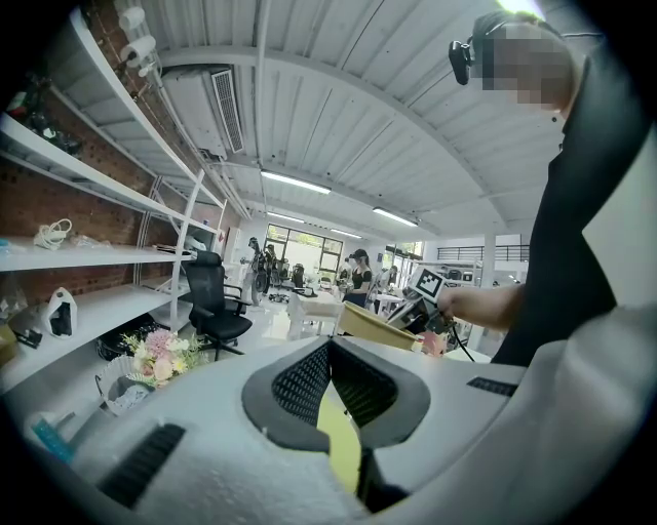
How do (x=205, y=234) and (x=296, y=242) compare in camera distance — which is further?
(x=296, y=242)

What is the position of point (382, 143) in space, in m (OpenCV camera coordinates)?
(0.708, -1.568, 1.704)

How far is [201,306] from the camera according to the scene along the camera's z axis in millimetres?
1338

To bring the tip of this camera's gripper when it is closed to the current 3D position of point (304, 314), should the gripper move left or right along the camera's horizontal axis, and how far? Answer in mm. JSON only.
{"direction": "left", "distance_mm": 312}

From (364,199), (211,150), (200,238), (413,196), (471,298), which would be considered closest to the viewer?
(471,298)

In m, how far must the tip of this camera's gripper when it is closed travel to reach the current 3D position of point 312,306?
1.830

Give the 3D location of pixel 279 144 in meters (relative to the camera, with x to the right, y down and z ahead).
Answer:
(-0.771, -1.829, 2.022)

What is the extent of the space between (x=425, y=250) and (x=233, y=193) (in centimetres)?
641.8

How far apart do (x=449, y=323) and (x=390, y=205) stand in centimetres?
363.8

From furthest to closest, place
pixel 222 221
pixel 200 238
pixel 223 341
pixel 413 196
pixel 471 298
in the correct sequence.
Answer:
pixel 222 221, pixel 413 196, pixel 200 238, pixel 223 341, pixel 471 298

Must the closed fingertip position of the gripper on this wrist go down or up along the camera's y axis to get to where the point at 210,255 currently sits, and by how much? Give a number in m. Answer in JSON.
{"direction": "up", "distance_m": 0.110}

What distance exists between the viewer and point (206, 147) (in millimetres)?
1608

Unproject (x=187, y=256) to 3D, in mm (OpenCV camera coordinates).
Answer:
(-1683, -45, 1459)

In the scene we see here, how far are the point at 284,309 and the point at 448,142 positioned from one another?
14.535 feet

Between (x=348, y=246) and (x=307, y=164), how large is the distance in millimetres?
3245

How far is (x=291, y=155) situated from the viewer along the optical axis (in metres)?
2.292

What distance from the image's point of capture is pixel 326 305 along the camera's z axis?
6.257 ft

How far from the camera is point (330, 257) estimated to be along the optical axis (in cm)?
508.8

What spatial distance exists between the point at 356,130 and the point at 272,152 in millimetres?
1478

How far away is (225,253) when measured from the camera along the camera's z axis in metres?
4.526

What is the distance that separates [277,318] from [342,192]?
2975mm

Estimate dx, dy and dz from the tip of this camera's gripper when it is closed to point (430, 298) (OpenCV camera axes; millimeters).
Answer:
(215, 31, 190)

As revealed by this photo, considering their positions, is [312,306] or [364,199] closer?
[312,306]

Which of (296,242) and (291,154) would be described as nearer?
(291,154)

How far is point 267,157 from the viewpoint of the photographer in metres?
2.385

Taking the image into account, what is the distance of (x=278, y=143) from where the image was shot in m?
1.997

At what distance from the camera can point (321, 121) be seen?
1526 mm
